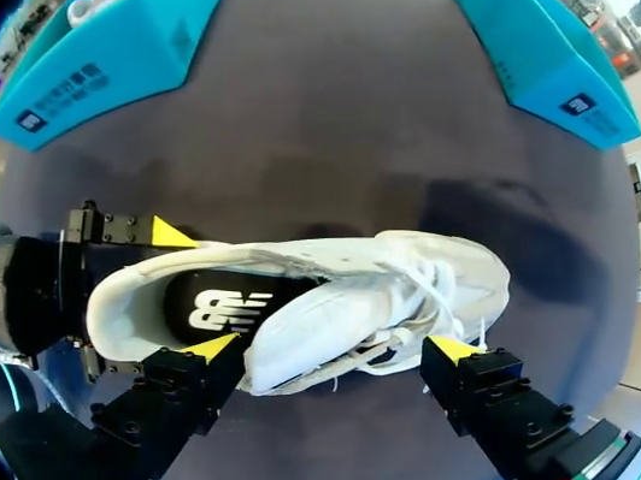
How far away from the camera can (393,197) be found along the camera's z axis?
21.5 centimetres

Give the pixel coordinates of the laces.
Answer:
[444, 302]

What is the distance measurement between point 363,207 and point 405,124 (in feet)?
0.326

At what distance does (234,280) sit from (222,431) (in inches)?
6.71

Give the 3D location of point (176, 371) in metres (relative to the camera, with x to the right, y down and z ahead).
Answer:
(-0.048, 0.043, 0.066)

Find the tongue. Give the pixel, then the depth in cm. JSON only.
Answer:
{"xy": [318, 323], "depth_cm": 11.5}

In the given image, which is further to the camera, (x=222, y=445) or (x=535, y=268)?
(x=535, y=268)

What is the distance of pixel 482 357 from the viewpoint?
69 mm

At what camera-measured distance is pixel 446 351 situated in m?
0.083

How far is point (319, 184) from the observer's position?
0.212 metres

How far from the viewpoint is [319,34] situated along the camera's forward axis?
228 millimetres

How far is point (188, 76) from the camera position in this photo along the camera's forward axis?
0.705 feet

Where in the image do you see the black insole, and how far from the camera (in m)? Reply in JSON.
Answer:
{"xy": [221, 309], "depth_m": 0.160}

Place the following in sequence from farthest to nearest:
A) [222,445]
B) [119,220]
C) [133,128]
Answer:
[133,128], [222,445], [119,220]

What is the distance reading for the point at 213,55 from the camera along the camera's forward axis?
0.219m

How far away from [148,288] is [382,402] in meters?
0.217

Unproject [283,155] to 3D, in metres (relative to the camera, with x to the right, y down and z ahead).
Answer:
(-0.033, -0.074, 0.212)

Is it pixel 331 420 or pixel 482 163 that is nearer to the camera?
pixel 331 420

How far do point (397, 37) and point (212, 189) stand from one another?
0.285 meters

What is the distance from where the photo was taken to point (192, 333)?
15.5 centimetres
